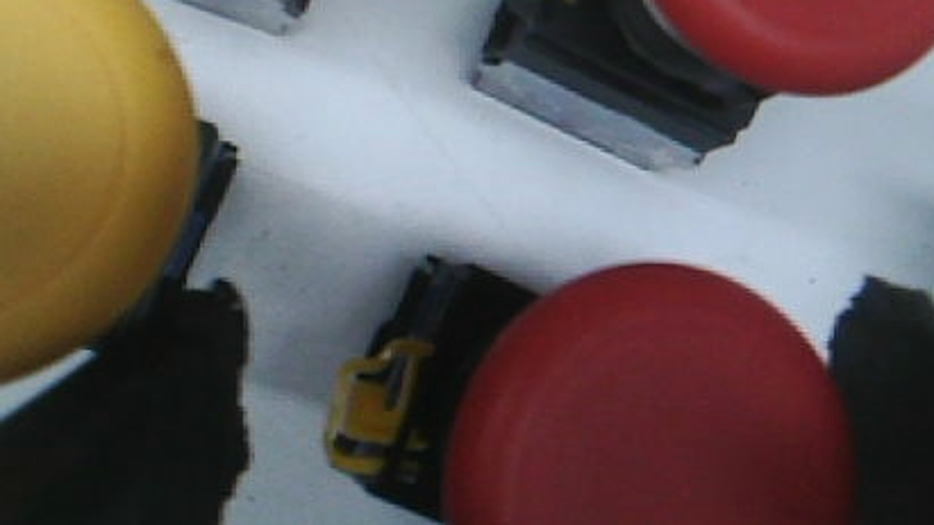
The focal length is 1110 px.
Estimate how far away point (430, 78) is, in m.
0.18
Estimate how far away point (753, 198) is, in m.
0.19
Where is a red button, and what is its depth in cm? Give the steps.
Location: (648, 478)
Endpoints: (446, 482), (851, 482)
Size in pixels = 851 − 446 = 405 px
Physical size ≈ 3.7 cm
Depth = focal length × physical size / size in pixels = 1110 × 3.7 / 405 = 10.1 cm
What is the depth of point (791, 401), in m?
0.10
